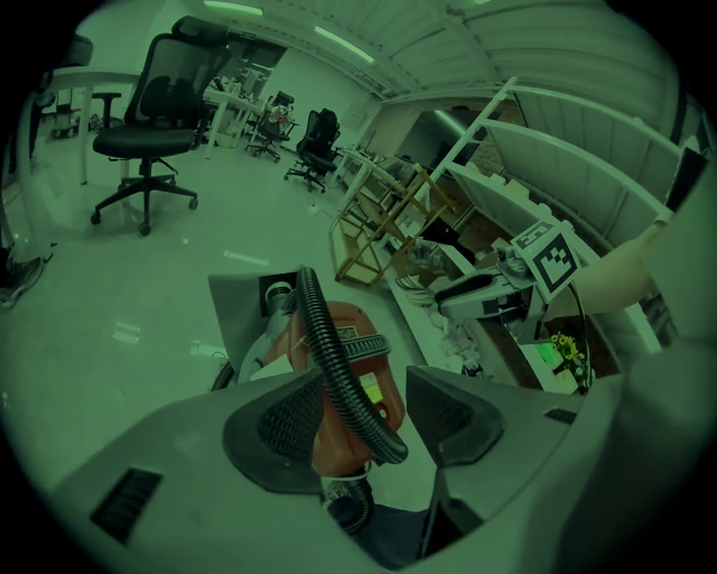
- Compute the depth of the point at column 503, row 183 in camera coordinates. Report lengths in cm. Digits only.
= 67.5
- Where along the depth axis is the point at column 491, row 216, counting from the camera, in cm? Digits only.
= 116.8
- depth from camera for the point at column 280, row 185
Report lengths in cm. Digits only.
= 168.6
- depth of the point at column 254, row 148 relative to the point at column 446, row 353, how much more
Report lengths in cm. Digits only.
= 122.2
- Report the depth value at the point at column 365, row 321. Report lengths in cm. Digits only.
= 32.0
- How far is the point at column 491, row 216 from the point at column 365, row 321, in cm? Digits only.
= 150.2
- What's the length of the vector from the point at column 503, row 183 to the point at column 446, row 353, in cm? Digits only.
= 98.7
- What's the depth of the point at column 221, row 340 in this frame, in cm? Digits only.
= 47.8
